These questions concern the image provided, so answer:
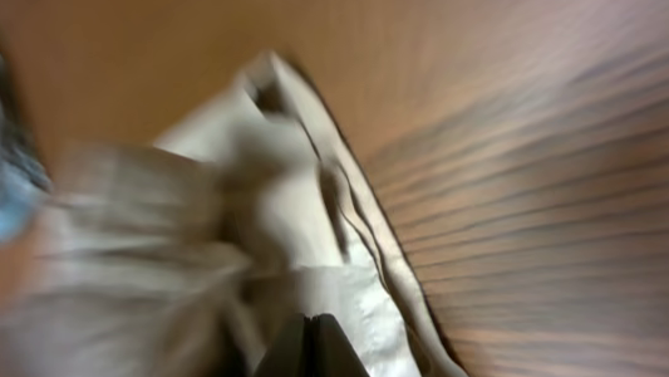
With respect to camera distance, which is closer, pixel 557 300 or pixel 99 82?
pixel 557 300

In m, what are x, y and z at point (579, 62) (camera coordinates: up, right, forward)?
(0.056, 0.109, 0.187)

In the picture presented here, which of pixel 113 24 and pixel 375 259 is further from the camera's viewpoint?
pixel 113 24

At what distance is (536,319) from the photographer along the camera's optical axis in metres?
0.216

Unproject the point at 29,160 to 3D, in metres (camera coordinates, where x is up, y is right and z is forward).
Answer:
(0.034, -0.367, 0.464)

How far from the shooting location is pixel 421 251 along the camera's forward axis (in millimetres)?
242

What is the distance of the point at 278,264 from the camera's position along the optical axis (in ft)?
0.971

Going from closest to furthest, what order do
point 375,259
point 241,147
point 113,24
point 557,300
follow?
point 557,300 → point 375,259 → point 241,147 → point 113,24

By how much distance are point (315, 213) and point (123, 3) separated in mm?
259

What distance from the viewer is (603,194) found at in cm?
19.1

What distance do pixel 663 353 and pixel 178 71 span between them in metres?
0.348

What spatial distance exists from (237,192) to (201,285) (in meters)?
0.076

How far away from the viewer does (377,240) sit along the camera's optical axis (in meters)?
0.256

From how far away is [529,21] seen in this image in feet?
0.635

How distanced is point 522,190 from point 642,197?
47 mm

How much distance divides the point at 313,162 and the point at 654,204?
0.177 m

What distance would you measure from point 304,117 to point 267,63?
0.047 meters

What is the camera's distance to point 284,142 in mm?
280

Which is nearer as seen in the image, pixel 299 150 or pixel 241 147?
pixel 299 150

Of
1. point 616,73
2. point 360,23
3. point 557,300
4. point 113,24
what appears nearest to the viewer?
point 616,73

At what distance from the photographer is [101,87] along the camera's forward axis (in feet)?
1.262

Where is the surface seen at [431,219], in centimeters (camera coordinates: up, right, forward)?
(-1.7, 5.4, 23.5)

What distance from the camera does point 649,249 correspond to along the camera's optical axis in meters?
0.186
